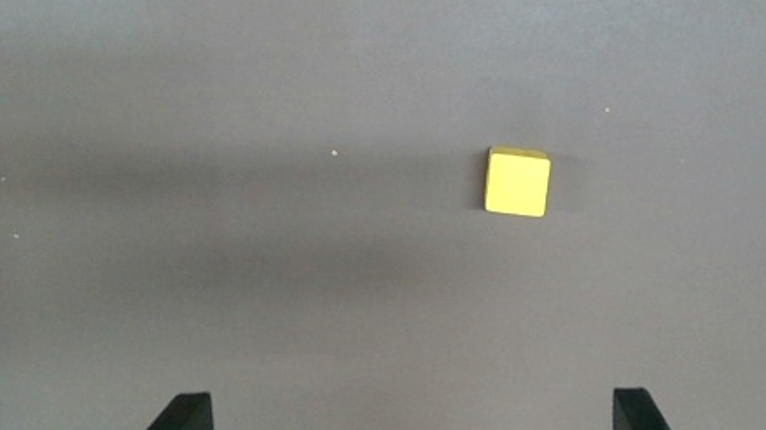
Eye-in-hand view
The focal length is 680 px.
1. the yellow block, width
(in millimetres)
52 mm.
2. Camera-to-yellow block range? (in millimetres)
565 mm.
